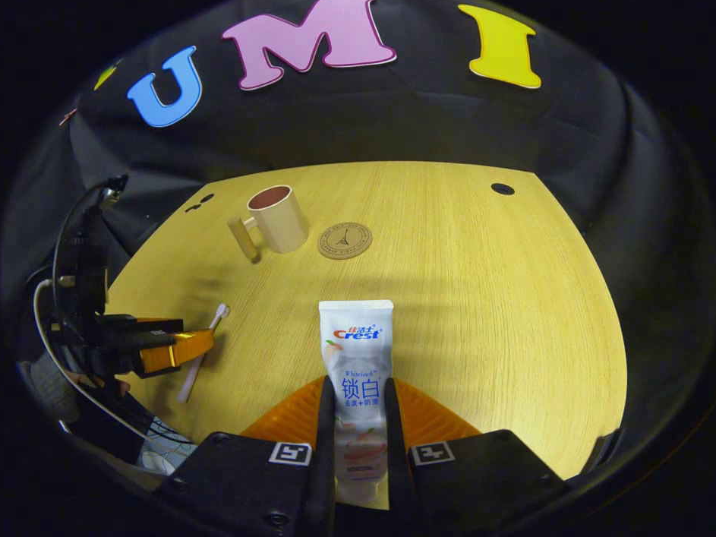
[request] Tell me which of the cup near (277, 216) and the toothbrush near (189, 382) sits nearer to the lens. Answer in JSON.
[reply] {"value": "toothbrush"}
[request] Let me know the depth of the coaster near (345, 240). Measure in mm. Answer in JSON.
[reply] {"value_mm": 408}
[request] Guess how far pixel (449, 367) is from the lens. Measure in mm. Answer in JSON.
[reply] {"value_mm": 236}
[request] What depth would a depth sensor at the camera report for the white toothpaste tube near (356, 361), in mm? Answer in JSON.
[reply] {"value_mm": 129}
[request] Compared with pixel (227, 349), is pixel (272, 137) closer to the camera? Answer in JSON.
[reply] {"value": false}
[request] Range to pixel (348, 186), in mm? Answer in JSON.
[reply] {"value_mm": 540}
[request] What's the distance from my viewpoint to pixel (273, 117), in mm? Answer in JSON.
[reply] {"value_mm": 485}
